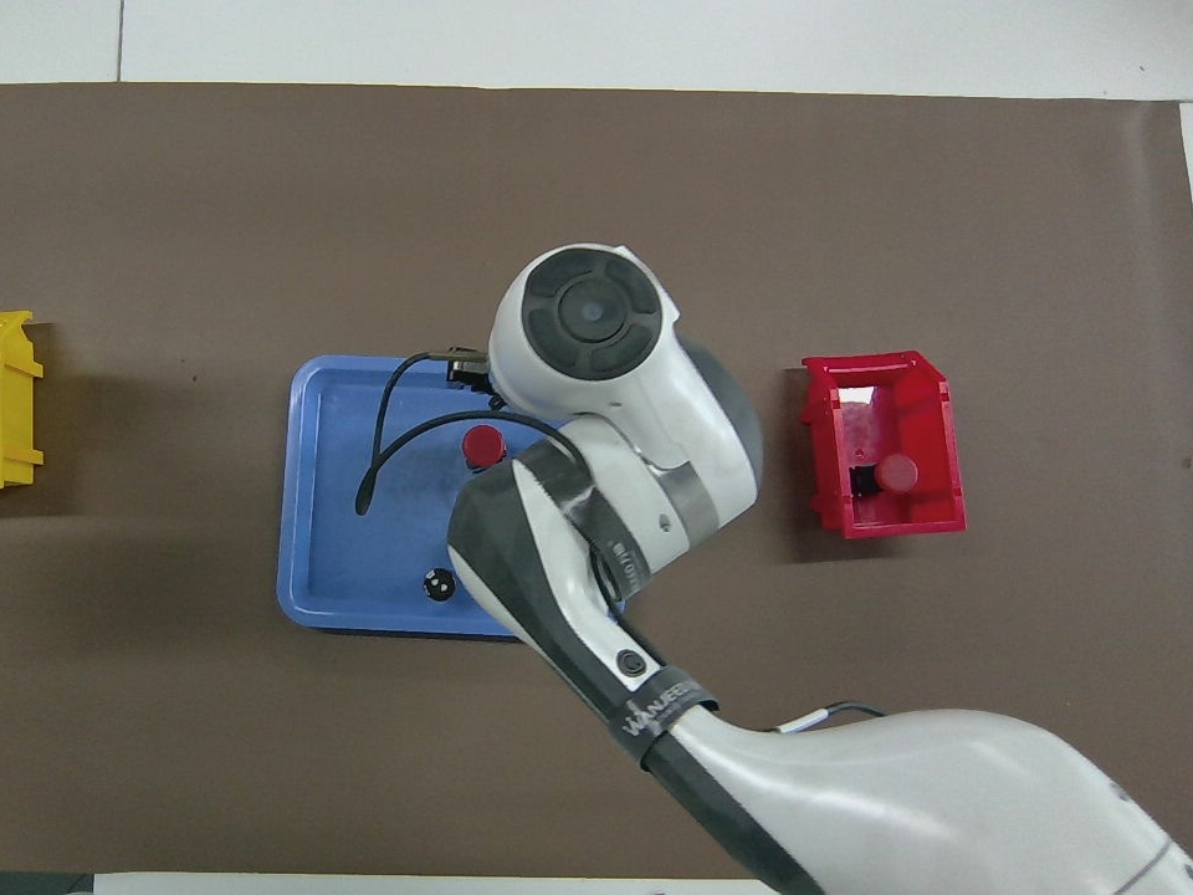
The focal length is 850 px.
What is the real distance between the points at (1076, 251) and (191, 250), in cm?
91.7
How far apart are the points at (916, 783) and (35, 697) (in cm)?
77.9
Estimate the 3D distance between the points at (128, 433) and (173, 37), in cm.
42.7
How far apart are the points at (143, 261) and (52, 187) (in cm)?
12.4
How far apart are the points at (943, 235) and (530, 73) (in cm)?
46.4
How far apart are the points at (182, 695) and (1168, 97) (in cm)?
119.2
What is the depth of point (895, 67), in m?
0.91
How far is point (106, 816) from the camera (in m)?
0.81
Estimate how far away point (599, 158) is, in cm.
89.2
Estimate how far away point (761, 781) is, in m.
0.36
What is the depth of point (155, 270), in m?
0.88
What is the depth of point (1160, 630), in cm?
84.1
